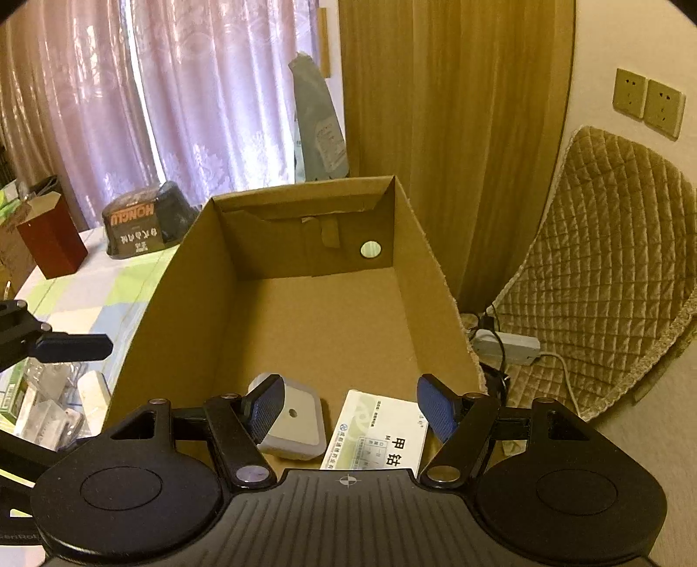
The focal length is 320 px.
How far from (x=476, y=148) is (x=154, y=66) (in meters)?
1.341

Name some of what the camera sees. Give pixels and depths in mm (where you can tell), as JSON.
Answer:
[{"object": "black HONGLU tub", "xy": [140, 226], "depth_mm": 468}, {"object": "white medicine box", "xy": [382, 440], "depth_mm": 234}, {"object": "dark red carton", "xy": [52, 240]}, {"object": "checked tablecloth", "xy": [99, 287], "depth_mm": 437}, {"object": "white charger plug", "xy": [300, 420], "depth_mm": 243}, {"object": "cardboard box", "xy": [205, 280], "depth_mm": 312}]

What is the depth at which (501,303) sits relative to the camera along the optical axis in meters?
0.774

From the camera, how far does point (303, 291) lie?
15.71 inches

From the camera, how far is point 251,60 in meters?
1.016

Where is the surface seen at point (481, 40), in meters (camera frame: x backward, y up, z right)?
(-0.422, 0.485, 0.247)

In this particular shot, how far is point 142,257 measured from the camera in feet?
1.601

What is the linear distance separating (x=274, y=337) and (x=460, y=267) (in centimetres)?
60.9

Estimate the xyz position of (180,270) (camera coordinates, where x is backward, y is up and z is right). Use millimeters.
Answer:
(-260, 28, -148)

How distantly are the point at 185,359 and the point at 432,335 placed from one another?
0.679 feet

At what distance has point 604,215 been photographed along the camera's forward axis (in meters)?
0.434

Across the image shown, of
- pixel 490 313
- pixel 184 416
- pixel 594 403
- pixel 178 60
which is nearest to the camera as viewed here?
pixel 184 416

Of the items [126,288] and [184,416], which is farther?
[126,288]

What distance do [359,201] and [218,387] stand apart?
0.806 feet

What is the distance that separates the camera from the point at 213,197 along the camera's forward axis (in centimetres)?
33.3

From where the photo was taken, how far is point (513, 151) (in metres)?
0.593

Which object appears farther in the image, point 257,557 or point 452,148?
point 452,148

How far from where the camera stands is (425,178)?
63.1 cm
